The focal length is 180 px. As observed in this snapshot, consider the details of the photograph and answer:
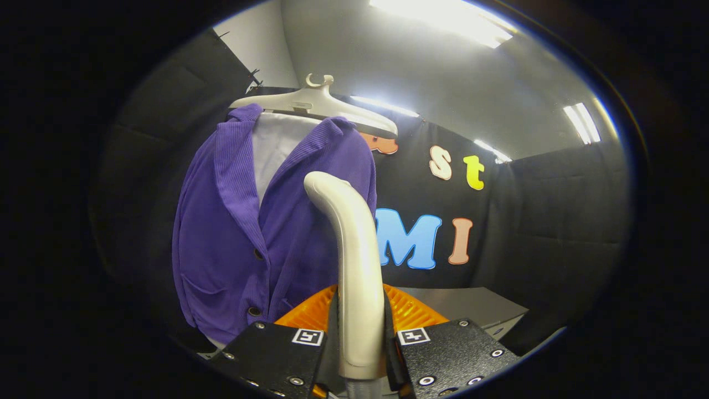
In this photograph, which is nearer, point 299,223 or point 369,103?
point 299,223

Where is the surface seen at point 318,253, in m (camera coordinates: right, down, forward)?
(-0.061, 0.079, 0.253)

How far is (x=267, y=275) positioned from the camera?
0.217 meters

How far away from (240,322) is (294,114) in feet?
1.471

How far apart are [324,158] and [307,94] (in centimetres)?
20.2

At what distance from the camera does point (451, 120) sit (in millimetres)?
2458

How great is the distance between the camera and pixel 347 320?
0.285ft

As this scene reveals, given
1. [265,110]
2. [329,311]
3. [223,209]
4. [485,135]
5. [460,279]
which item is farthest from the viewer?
[485,135]

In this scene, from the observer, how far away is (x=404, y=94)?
2163 mm

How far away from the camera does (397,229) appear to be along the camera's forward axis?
824 millimetres

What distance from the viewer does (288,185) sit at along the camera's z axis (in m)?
0.252

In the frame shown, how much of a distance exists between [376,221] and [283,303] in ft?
2.080

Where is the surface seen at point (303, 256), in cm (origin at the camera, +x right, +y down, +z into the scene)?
(-8.2, 8.2, 24.3)

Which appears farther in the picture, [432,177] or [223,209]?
[432,177]

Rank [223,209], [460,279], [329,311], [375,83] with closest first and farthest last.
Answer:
1. [329,311]
2. [223,209]
3. [460,279]
4. [375,83]

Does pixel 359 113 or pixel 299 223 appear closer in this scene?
pixel 299 223

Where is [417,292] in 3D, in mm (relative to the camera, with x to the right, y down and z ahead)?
(198, 338, 539)

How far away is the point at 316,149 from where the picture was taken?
252mm

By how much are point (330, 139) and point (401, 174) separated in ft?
2.221

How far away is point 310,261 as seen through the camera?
0.247 meters

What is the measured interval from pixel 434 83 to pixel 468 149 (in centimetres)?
162.6

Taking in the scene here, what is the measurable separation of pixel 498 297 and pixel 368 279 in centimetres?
74.4

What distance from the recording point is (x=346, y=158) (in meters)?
0.278
